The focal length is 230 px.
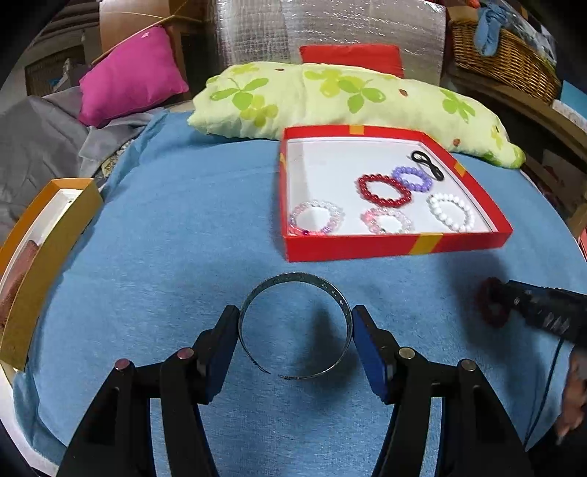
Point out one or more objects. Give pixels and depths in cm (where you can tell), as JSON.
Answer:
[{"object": "red bracelet", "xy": [383, 190]}, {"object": "pink cushion", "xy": [128, 73]}, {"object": "green pillow", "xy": [330, 98], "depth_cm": 33.2}, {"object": "clear bracelet", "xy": [316, 218]}, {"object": "pink bracelet", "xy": [386, 219]}, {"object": "silver bangle", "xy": [295, 324]}]

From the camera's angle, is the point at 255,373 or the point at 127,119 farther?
the point at 127,119

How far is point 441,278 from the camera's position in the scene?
0.17 m

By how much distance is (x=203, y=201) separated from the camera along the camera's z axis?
10.45 inches

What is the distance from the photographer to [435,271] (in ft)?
0.58

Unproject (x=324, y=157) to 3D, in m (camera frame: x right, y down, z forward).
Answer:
(0.046, -0.140, 0.312)

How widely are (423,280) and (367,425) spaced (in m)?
0.13

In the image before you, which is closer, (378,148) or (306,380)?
(306,380)

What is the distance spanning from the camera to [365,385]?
12.7 cm

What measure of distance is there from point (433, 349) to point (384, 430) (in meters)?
0.07

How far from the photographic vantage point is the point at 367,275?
0.18 m

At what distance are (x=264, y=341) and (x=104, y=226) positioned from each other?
12.10 inches

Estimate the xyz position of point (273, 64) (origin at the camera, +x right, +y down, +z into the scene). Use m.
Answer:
(-0.048, -0.448, 0.396)

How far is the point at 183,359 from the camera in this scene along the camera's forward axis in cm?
6.9

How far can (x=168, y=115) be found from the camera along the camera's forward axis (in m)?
0.45

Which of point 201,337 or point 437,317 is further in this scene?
point 437,317

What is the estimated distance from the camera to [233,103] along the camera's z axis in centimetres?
32.7

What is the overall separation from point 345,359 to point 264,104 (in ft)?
1.27
